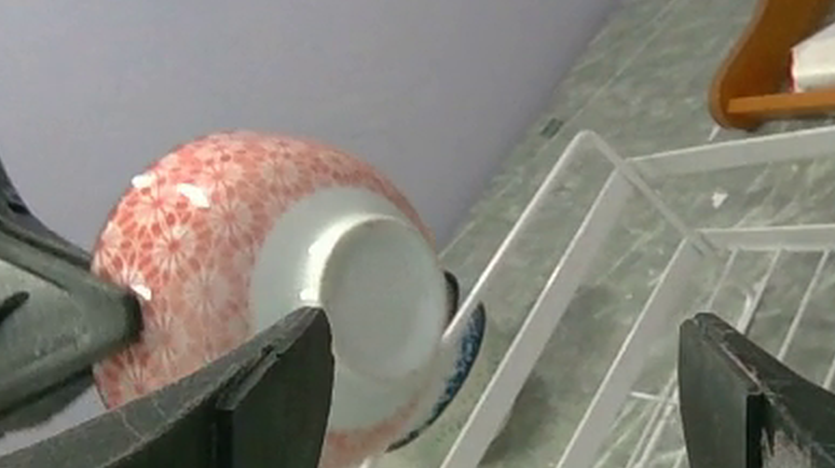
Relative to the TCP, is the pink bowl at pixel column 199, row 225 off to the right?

no

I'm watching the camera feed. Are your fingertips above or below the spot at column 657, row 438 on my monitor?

above

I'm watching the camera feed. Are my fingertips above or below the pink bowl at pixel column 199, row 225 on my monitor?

below

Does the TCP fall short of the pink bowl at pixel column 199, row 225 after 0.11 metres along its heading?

no

